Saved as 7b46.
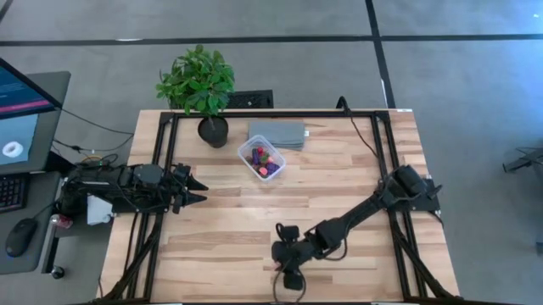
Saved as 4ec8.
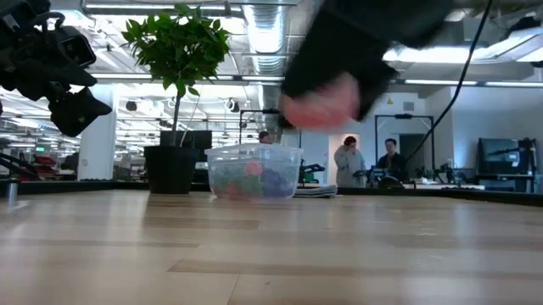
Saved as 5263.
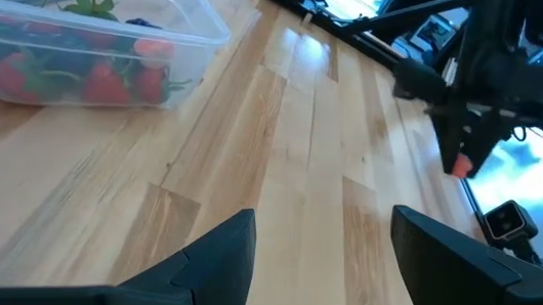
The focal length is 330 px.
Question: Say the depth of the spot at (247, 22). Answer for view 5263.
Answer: about 53.9 centimeters

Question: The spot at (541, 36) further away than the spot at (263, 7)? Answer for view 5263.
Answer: no

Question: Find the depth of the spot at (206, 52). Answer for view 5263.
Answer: about 26.2 centimeters

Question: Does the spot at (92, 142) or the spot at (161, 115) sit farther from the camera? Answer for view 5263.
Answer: the spot at (161, 115)

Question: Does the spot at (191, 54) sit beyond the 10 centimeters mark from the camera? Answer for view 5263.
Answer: yes

